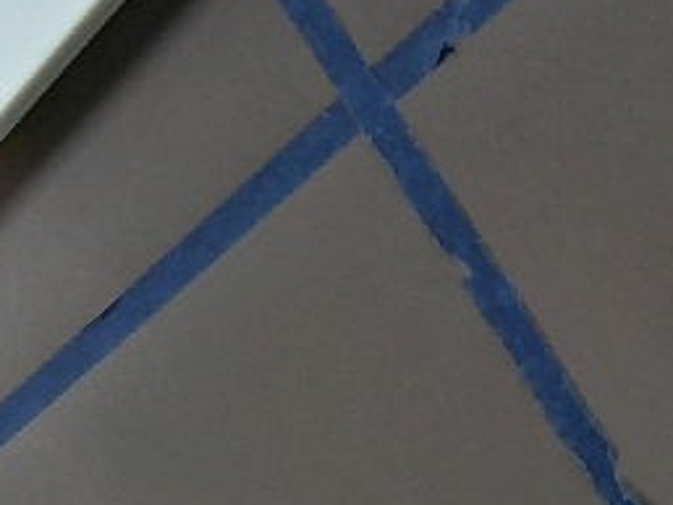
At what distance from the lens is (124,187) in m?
0.318

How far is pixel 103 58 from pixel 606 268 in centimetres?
14.1

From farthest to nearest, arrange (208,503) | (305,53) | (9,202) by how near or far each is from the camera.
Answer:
(9,202)
(208,503)
(305,53)

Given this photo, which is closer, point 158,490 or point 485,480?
point 485,480

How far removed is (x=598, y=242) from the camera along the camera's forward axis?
0.836 feet

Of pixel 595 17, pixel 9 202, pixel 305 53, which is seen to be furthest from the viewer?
pixel 9 202

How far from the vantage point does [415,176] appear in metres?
0.276

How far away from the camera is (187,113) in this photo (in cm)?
30.7

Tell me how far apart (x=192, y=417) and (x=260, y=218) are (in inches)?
2.17

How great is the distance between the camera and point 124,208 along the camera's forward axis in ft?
1.045

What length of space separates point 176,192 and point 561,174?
3.98 inches

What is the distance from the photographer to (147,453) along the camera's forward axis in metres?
0.320

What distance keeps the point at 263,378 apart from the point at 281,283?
0.95 inches

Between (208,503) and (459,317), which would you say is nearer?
(459,317)

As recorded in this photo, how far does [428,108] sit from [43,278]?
12.1 centimetres

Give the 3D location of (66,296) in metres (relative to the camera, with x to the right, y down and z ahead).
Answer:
(-0.070, 0.012, 0.330)

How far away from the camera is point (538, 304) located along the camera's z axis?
26.2 centimetres

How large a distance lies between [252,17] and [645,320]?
118mm

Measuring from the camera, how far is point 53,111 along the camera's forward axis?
0.328 meters

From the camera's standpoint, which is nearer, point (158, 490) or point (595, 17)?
point (595, 17)

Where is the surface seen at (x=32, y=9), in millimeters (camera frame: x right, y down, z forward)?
(-76, -61, 328)

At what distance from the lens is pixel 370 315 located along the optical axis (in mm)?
284

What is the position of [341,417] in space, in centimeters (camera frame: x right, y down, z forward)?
(0.1, 3.9, 28.9)
